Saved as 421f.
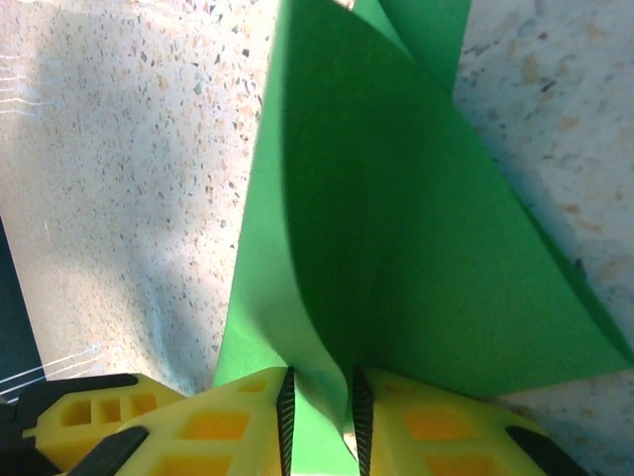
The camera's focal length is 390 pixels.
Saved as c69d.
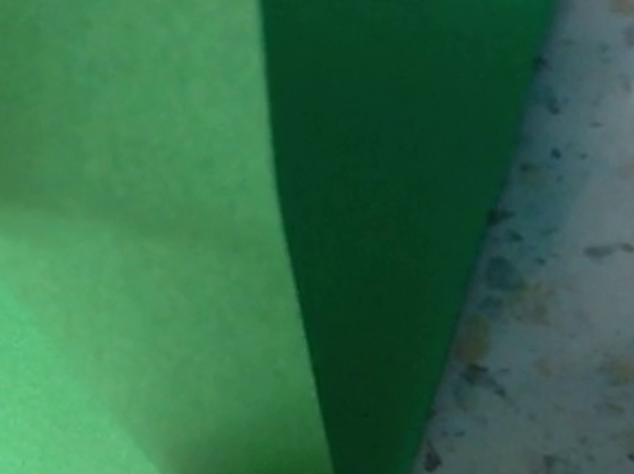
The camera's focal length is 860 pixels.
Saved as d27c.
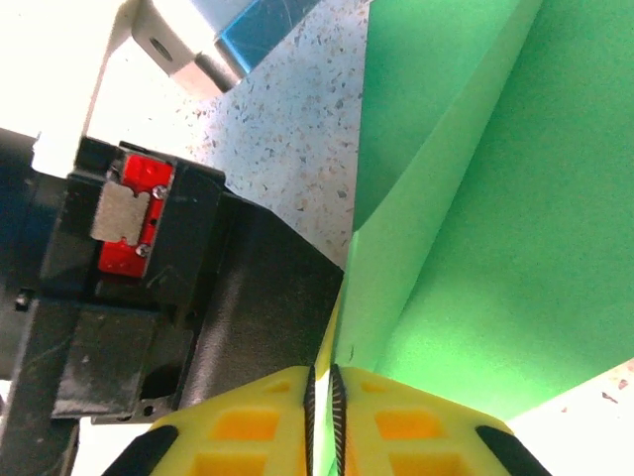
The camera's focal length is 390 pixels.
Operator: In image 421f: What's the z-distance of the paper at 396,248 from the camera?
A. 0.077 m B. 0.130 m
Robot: A
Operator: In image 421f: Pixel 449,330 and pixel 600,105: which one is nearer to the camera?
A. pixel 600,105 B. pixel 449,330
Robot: A
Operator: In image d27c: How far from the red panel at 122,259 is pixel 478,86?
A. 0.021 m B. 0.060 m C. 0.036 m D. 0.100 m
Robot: D
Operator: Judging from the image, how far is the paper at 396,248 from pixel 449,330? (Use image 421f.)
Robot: 0.018 m
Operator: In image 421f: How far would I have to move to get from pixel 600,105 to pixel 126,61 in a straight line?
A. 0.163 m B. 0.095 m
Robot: A
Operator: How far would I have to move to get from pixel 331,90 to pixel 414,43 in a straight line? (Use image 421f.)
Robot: 0.017 m
